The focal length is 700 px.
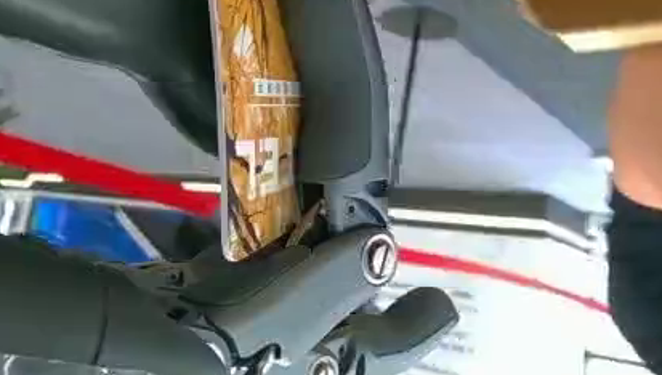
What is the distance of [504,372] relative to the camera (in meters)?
4.472

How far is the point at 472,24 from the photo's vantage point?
91.80 inches

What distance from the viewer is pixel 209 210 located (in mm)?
1307

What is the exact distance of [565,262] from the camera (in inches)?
182.63

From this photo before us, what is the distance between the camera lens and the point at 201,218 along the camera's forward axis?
1279 mm
